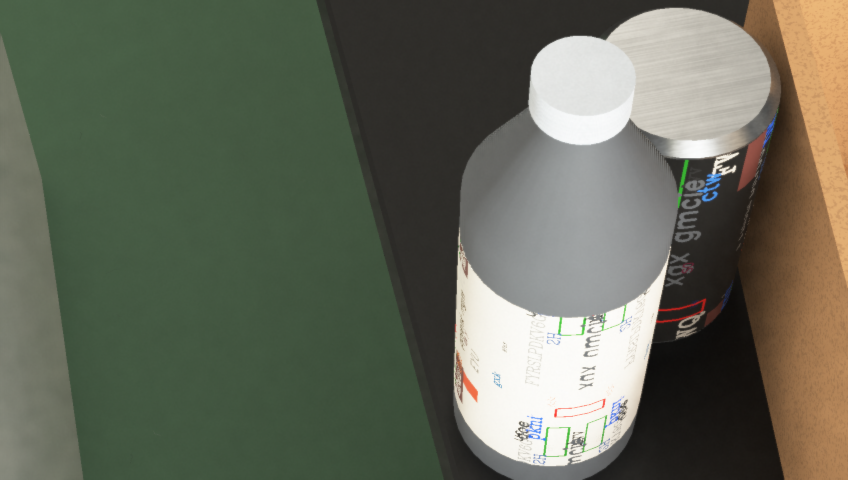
How far into the scene is the bottle at pixel (560, 270), counting from the camera? Reply in plain English.
I'd estimate 54.2 cm.
How far does the camera sit from pixel (474, 293)? Reply in plain English.
Roughly 57.8 cm.
Is it the case that pixel (541, 133) lies farther from the camera than pixel (178, 271)?
no
between pixel (624, 422) and pixel (99, 242) which is further from camera
Reply in plain English.
Pixel (99, 242), I'd say.
